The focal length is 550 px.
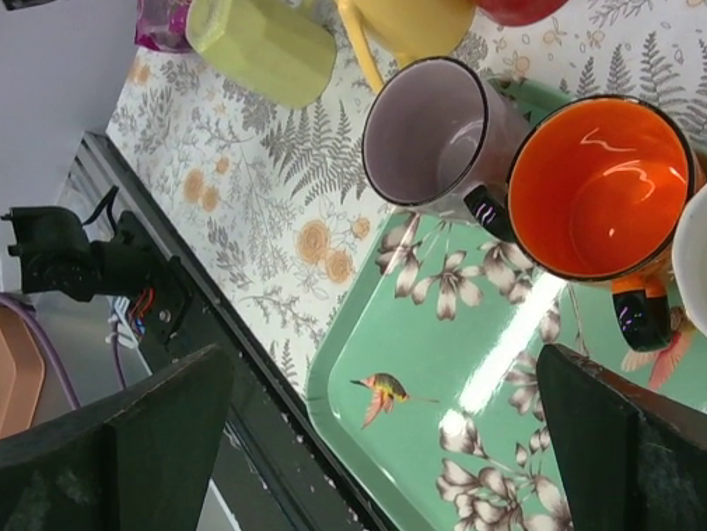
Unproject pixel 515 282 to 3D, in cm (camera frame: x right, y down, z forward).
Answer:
(10.8, 1.1, 36.0)

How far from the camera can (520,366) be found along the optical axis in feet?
1.149

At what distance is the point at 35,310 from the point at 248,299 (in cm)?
54.0

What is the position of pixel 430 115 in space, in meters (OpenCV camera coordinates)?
(0.052, -0.101, 0.371)

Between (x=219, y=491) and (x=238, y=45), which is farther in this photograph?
(x=219, y=491)

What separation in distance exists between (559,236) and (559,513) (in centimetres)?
16.9

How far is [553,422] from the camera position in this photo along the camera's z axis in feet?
0.441

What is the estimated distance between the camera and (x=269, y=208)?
21.57 inches

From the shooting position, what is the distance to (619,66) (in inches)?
13.31

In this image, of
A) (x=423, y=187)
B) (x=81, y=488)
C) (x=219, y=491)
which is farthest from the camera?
(x=219, y=491)

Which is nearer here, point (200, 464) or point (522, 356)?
point (200, 464)

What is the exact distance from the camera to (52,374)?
83.6 cm

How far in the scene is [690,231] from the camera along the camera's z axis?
0.649 ft

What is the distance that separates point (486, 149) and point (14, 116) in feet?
2.462

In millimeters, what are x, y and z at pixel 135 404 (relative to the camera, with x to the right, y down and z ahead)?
(-40, 25, 101)

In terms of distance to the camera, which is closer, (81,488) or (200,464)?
(81,488)

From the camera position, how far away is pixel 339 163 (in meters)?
0.491

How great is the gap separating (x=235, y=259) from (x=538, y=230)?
0.357 meters

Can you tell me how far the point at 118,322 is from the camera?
0.717 metres

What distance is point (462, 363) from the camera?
1.243 feet

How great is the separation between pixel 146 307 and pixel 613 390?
2.100ft

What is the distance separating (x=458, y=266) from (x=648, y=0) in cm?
20.5

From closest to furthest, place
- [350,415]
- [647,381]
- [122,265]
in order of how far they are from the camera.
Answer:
[647,381] < [350,415] < [122,265]
